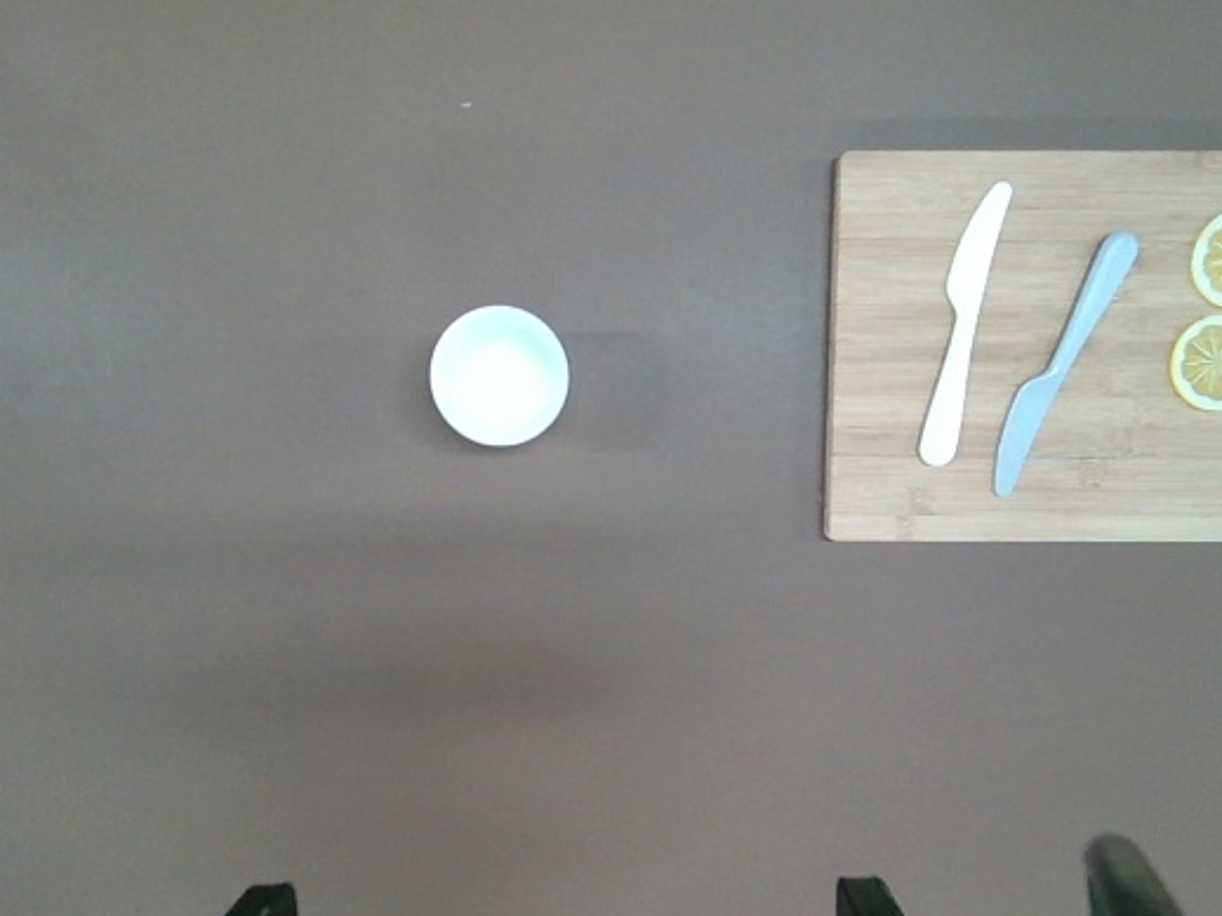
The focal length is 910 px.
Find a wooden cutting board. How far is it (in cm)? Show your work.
Position in the image: (1131, 462)
Edge pixels: (1099, 154), (1099, 538)
Apparent size = 538 - 154 = 384 px
Actual size ~ 23.6 cm
Depth = focal length * actual size / apparent size = 910 * 23.6 / 384 = 55.9 cm
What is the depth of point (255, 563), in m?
0.60
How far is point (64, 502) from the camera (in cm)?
59.7
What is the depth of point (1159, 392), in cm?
56.9
